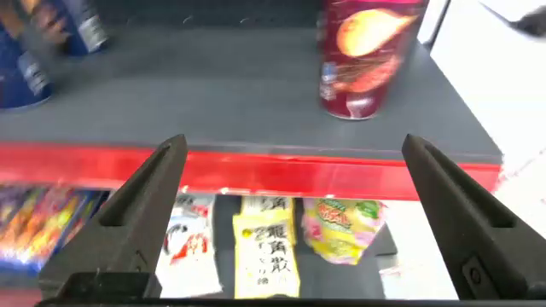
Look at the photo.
The image puts the point at column 144, row 138 at a depth of 321 mm.
Measured from the camera, the point at column 455, row 205 is 85 mm away.
The straight-line distance between the point at column 496, row 262 and the point at column 455, row 205 is 19 mm.
The camera's distance to the point at column 119, row 20 comes out to 508 mm.
A string stretched from the point at column 165, row 113 to the point at column 119, row 20 would measure 289 mm.
The distance from the camera to the point at column 123, row 279 is 62 mm.
Checking the point at column 165, row 113 against the point at column 449, row 204, the one with less depth is the point at column 449, row 204.
